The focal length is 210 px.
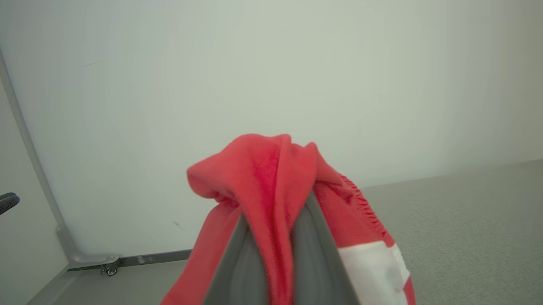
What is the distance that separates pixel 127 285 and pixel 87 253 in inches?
10.80

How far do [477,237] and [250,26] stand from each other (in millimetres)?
798

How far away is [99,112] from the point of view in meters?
0.761

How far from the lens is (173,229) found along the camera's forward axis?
92.7 centimetres

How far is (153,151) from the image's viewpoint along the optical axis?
81.1cm

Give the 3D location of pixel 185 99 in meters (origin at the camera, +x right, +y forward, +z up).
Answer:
(-0.311, 0.750, 0.246)

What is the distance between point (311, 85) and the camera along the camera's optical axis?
0.737 m

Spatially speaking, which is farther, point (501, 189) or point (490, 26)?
point (490, 26)

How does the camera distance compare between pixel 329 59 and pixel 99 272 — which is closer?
pixel 329 59

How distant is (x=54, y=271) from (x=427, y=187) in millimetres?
1391

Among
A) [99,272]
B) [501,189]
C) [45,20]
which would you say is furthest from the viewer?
[99,272]

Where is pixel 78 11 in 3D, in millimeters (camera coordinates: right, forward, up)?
(-642, 649, 518)

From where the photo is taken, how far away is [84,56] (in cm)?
69.4

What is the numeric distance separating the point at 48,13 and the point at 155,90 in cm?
42.9

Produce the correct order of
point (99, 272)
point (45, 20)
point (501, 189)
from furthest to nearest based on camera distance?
point (99, 272) → point (45, 20) → point (501, 189)

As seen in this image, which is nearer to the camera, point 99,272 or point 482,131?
point 482,131

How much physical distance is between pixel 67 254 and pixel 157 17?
40.92 inches

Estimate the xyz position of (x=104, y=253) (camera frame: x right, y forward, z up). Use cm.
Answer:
(-77.4, 94.1, -39.7)

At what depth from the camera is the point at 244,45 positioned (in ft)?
2.269

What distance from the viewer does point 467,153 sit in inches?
32.06

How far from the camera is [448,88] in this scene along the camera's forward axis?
0.737 meters

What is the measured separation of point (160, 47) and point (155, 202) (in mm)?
594

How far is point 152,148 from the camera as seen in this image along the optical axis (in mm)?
808
